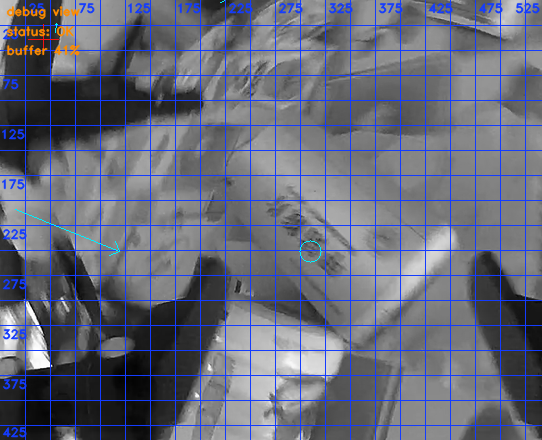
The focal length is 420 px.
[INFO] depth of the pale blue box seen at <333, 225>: 20.2 centimeters.
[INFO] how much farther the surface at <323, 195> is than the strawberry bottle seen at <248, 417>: 4.7 centimeters.
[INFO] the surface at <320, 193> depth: 21.3 centimeters.
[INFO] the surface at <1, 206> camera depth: 22.8 centimeters.
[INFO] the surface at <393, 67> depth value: 28.5 centimeters.
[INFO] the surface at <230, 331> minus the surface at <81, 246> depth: -34.6 centimeters.
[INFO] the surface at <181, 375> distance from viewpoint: 7.9 centimeters.
